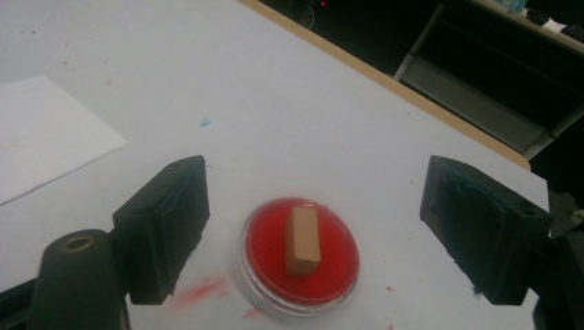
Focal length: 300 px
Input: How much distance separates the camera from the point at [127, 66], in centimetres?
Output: 29.2 centimetres
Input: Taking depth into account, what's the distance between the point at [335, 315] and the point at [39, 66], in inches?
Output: 12.3 inches
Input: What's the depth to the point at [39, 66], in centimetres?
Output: 25.6 centimetres
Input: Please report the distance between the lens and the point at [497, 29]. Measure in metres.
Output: 1.311 metres
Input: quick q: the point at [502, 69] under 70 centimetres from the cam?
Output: no
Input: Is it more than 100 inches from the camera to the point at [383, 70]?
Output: no
